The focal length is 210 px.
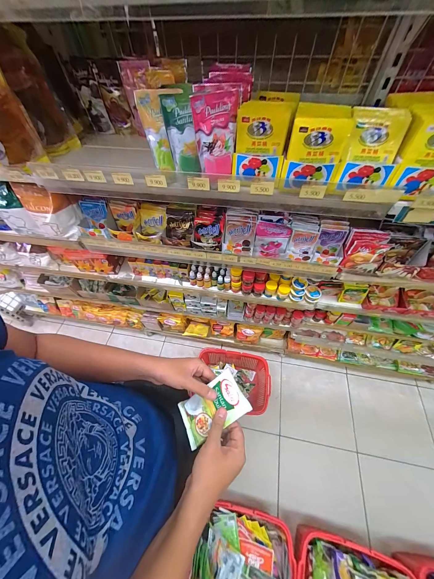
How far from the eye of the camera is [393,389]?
1.417m

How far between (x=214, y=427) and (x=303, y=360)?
1267 millimetres

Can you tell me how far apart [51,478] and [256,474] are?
4.226 ft

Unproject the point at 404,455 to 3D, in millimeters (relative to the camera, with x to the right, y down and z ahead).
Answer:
(1022, 905, 1155)

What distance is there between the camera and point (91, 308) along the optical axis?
1.408 metres

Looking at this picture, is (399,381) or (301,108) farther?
(399,381)

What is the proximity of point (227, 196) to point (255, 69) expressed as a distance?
466mm

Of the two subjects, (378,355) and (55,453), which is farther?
(378,355)

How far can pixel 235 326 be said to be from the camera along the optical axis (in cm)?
123.4

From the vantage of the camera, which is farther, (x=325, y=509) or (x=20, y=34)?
(x=325, y=509)

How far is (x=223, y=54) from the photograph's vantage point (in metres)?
0.591

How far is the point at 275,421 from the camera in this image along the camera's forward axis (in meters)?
1.266

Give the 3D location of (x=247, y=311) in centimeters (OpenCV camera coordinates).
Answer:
(14.9, 10.6, 103.6)

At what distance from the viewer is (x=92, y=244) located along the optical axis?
2.632 ft

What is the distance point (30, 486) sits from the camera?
0.574 feet

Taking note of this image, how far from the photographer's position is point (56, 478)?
19.6 centimetres

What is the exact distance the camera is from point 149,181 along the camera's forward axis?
0.520 m

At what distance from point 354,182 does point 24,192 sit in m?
0.916

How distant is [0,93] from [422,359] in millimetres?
1851

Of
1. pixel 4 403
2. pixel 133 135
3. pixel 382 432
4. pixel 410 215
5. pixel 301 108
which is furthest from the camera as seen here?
pixel 382 432

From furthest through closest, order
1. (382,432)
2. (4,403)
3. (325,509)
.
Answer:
(382,432)
(325,509)
(4,403)

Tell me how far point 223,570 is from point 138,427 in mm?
925

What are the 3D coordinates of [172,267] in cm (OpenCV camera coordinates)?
(-18.6, -9.1, 88.3)
